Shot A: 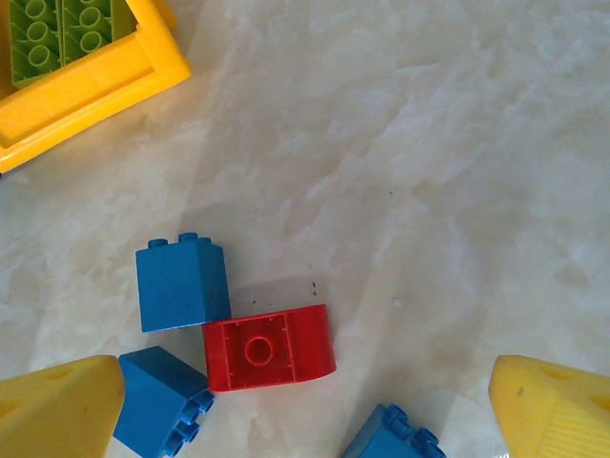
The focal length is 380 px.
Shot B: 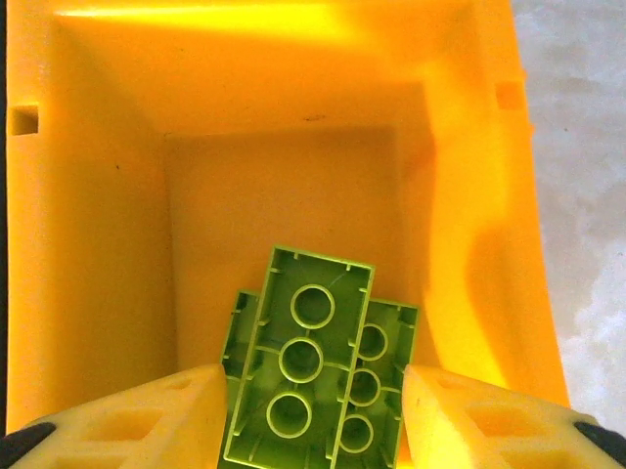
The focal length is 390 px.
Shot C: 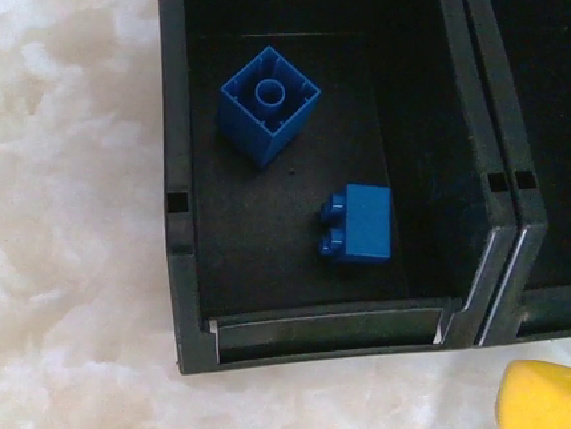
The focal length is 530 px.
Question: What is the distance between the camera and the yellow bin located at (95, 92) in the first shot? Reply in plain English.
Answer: Depth: 19.0 cm.

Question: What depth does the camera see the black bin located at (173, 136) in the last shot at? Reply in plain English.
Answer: About 17.6 cm from the camera.

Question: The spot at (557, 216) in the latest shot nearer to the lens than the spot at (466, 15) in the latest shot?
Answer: No

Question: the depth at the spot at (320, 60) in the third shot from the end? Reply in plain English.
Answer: 21.2 cm or so.

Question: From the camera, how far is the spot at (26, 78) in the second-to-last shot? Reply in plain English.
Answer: I'd estimate 8.6 cm.

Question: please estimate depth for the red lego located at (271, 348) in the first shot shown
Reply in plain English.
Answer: 16.9 cm, roughly.

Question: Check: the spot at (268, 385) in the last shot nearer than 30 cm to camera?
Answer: Yes

